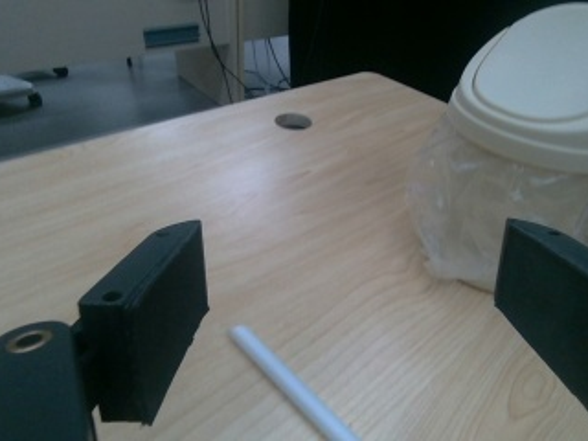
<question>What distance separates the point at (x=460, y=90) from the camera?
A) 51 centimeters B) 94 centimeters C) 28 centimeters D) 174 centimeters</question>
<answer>C</answer>
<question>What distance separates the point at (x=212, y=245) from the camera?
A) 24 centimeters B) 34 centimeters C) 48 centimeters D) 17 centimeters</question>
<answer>B</answer>
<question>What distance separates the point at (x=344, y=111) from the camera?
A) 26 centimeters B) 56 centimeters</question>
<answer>B</answer>
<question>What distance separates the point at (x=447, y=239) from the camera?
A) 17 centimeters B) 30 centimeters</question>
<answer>B</answer>
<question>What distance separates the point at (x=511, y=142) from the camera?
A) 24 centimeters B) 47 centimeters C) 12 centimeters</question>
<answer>A</answer>
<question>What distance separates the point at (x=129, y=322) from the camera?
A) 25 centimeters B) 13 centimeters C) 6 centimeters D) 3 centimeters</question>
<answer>C</answer>
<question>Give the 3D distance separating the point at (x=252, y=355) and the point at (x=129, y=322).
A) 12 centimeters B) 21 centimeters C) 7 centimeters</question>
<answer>B</answer>
